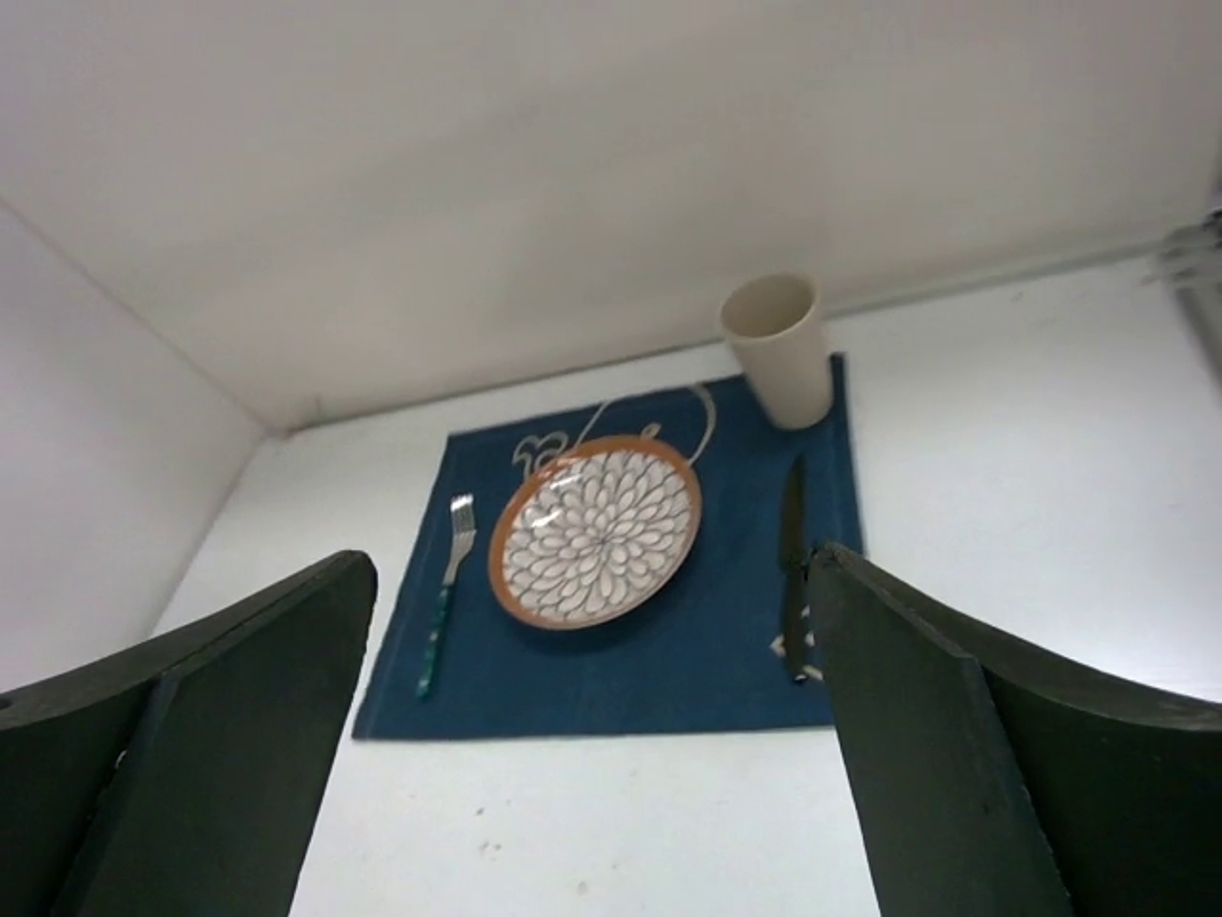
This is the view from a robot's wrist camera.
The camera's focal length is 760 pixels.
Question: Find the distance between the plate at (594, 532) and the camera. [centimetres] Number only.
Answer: 70.8

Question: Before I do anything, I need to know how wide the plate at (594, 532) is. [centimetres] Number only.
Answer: 20.6

